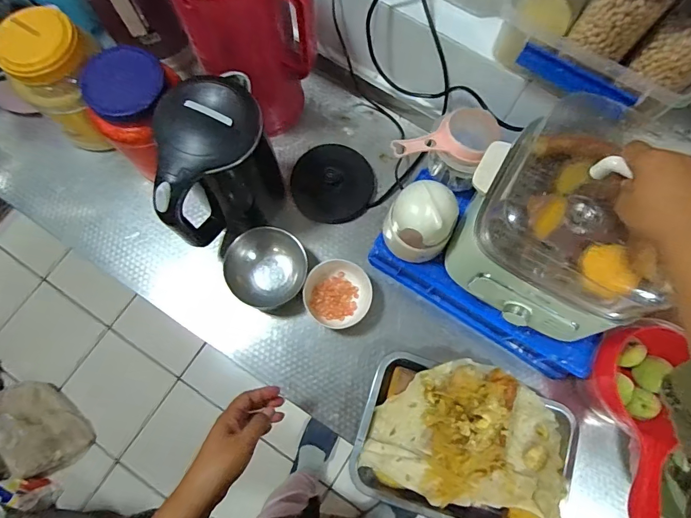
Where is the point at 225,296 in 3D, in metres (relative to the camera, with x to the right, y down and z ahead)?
(-0.224, 0.070, 0.767)

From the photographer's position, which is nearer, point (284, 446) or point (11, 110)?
point (11, 110)

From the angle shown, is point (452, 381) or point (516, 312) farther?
point (452, 381)

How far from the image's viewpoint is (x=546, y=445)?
629 millimetres

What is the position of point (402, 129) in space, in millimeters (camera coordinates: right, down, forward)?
(107, -241, 775)

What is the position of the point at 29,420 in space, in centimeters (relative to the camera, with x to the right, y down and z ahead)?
(-100.2, 51.2, 130.1)

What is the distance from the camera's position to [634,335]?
0.57 metres

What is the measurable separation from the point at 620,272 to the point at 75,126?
836 millimetres

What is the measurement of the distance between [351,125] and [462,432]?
0.57 m

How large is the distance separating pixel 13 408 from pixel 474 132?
5.153 feet

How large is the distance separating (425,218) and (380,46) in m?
0.36

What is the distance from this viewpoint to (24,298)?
1.53m

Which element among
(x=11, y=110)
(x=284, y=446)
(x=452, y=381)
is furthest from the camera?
(x=284, y=446)

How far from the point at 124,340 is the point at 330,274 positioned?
1181 millimetres

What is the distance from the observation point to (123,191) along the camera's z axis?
2.550 feet

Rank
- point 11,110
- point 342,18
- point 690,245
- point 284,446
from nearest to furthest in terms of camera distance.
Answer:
point 690,245 < point 342,18 < point 11,110 < point 284,446

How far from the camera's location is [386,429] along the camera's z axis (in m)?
0.62

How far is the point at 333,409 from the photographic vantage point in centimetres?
65.1

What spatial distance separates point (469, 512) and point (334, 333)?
0.32 m

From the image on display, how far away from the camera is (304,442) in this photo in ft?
4.49

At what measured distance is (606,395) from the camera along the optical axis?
587mm

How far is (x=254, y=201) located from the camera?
68.3 centimetres

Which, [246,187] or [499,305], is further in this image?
[246,187]
